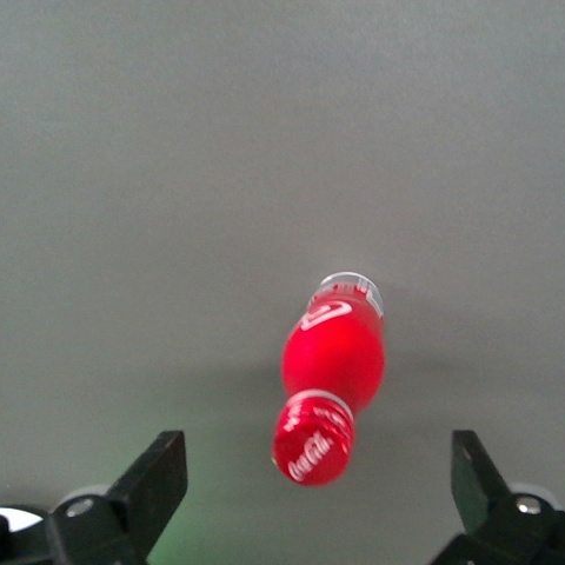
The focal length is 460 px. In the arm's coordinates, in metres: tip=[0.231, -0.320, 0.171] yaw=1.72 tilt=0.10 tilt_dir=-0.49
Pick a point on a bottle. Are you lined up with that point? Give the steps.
Bottle: at (332, 359)
Going straight down, the gripper lands at: (317, 423)
Error right in the image ≈ 0.002 m
Error up in the image ≈ 0.006 m
Image right, in the arm's axes = (cos(yaw), sin(yaw)) = (cos(1.72), sin(1.72)) = (-0.149, 0.989)
Image up, in the arm's axes = (-sin(yaw), cos(yaw)) = (-0.989, -0.149)
Move = error right · image right + error up · image up = 0.002 · (-0.149, 0.989) + 0.006 · (-0.989, -0.149) = (-0.006, 0.001) m
Target = tip + move = (0.231, -0.320) + (-0.006, 0.001) = (0.225, -0.319) m
Distance to move = √((-0.006)² + 0.001²) = 0.006 m
Lined up (within 0.02 m)? 0.006 < 0.02, so yes
